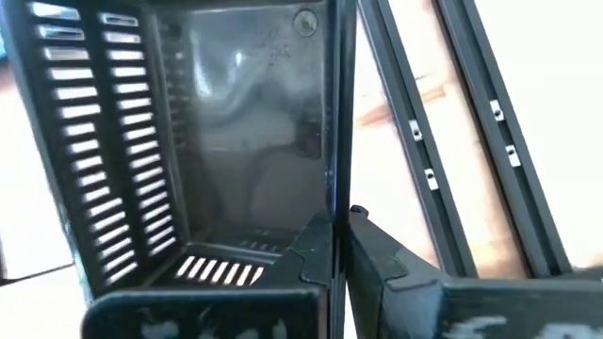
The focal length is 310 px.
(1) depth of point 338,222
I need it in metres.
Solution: 0.093 metres
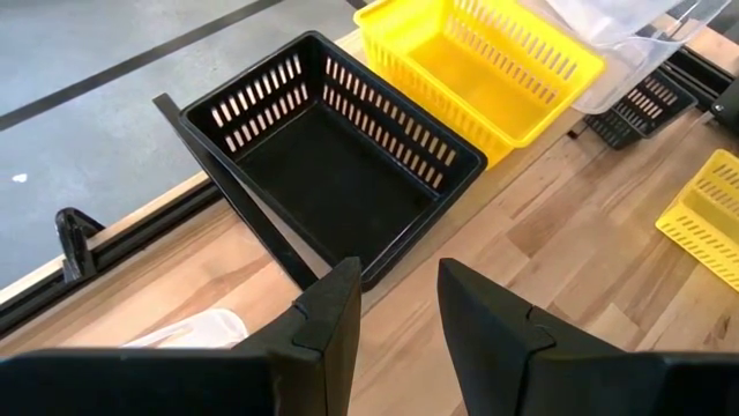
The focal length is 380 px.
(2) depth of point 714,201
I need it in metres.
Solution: 0.461 metres
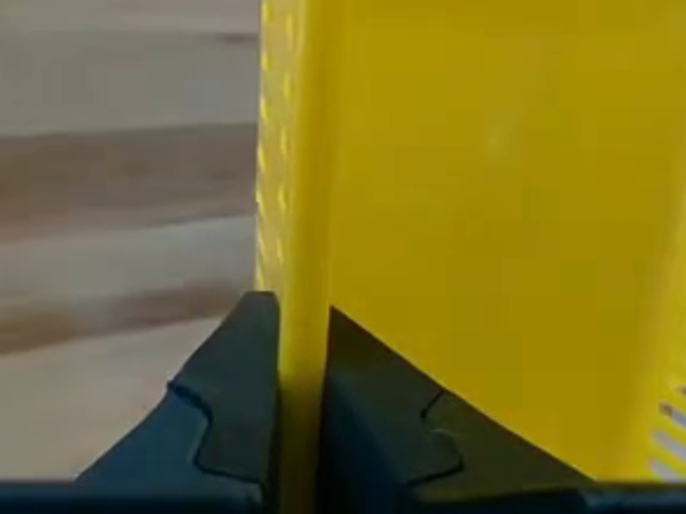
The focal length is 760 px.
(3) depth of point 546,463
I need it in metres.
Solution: 0.066 metres
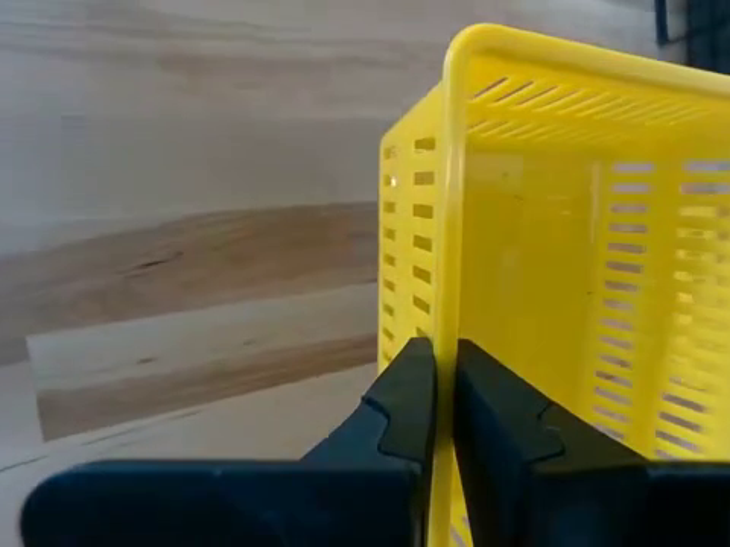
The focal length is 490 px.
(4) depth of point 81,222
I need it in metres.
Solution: 0.217 metres
